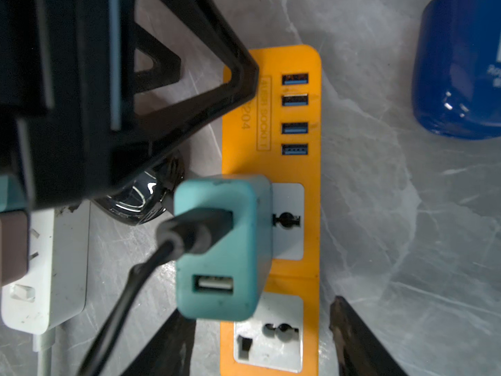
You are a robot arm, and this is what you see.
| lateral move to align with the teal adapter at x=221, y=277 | Left by 14 mm |
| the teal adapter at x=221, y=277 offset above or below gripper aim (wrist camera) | Up by 26 mm |
